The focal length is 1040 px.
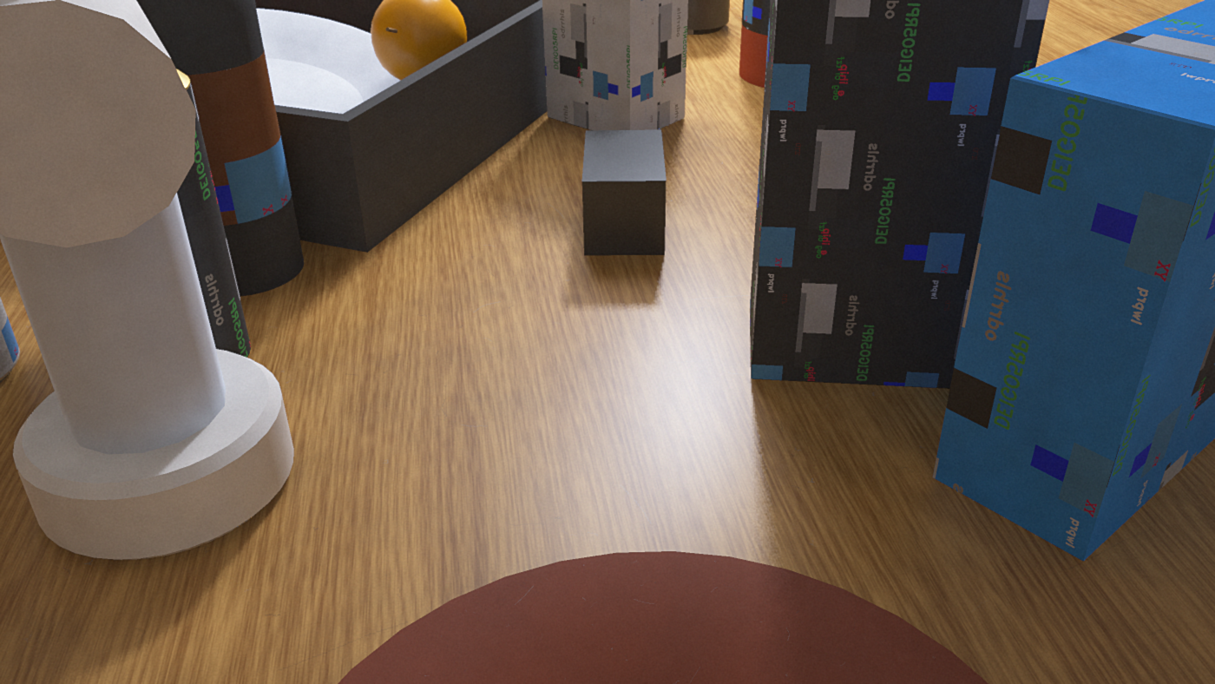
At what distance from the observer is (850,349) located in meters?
0.448

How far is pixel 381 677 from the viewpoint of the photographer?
1.009 feet

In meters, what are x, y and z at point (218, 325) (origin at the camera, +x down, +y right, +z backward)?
(-0.007, -0.168, -0.449)

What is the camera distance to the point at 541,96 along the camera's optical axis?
747 mm

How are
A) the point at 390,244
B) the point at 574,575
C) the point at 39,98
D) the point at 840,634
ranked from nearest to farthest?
the point at 39,98
the point at 840,634
the point at 574,575
the point at 390,244

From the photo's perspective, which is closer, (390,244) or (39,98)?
(39,98)

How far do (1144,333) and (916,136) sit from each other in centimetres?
11.9

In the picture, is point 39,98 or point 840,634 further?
point 840,634

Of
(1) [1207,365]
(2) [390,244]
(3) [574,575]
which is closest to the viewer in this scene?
(3) [574,575]

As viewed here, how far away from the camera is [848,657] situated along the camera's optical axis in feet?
1.031

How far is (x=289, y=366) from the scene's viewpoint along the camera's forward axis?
0.476 meters

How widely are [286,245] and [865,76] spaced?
1.003ft

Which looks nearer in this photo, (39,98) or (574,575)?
(39,98)

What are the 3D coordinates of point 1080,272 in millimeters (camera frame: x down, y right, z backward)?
(-21, 147, -324)

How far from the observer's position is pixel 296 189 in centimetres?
56.8

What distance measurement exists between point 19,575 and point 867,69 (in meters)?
0.353

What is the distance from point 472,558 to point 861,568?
136 mm

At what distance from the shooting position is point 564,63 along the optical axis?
0.717 metres

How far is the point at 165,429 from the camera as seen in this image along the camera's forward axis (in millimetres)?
366

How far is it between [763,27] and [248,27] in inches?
16.51

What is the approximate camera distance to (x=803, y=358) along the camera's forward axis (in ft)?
1.485

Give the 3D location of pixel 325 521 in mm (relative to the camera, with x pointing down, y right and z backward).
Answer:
(66, -105, -386)

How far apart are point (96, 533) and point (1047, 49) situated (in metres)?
0.814
